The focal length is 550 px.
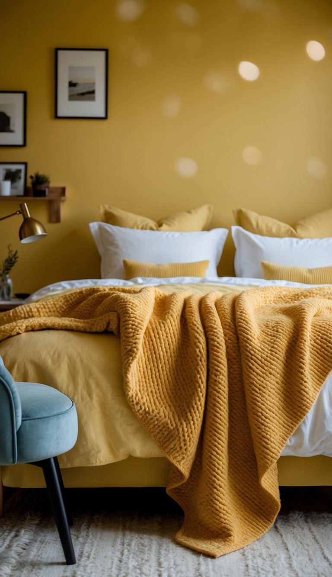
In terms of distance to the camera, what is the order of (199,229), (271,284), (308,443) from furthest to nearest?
(199,229), (271,284), (308,443)

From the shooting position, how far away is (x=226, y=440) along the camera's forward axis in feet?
5.07

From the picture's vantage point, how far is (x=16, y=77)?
3.76 m

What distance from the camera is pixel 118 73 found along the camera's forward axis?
3.77 m

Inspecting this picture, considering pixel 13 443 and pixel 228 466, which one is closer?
pixel 13 443

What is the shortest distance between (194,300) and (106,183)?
217 centimetres

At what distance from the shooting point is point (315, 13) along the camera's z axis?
3.76m

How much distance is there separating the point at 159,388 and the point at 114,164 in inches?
99.0

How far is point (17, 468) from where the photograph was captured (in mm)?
1616

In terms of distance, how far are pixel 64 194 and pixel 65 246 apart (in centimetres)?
36

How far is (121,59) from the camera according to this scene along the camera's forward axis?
3.76m

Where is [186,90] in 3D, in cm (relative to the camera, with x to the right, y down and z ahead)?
(14, -135, 378)

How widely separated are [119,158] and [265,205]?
106cm

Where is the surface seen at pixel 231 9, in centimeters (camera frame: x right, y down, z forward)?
(45, -189, 375)

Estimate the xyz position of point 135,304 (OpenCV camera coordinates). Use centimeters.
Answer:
(-9, 5, 169)

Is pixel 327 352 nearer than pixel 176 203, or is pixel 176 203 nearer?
pixel 327 352

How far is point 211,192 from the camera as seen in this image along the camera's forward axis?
3830 millimetres

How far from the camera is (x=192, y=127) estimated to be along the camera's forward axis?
3799 millimetres

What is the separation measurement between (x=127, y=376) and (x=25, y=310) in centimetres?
60

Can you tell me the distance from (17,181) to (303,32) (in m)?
2.20

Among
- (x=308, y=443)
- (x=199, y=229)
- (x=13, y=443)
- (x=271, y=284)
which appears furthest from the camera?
(x=199, y=229)

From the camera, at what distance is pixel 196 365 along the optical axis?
1.58 metres

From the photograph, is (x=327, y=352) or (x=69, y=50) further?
(x=69, y=50)
